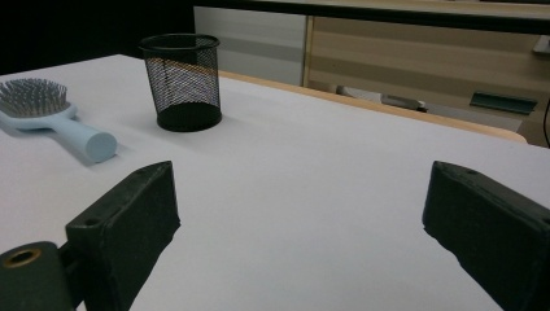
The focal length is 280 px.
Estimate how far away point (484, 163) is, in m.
0.305
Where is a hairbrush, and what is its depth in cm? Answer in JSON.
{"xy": [35, 106], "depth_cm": 32.7}
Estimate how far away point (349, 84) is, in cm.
147.1
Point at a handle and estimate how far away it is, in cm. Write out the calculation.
Location: (94, 143)
Edge pixels: (75, 147), (86, 125)
Apparent size = √((86 - 75)² + (147 - 125)²) = 25 px
Real size ≈ 2.4 cm
Depth = focal length · real size / apparent size = 280 · 2.4 / 25 = 26.9 cm
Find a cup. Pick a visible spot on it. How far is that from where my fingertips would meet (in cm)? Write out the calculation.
Where the fingertips would meet: at (296, 176), depth ≈ 11.2 cm
Cup: at (180, 55), depth ≈ 29.4 cm
Forward = object depth - fingertip depth = 29.4 - 11.2 = 18.2 cm
Right of the fingertips ≈ -10.6 cm
Down from the fingertips ≈ -11.4 cm
Distance = √(forward² + right² + down²) = √(18.2² + (-10.6)² + (-11.4)²) = 23.9 cm
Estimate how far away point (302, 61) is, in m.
1.507
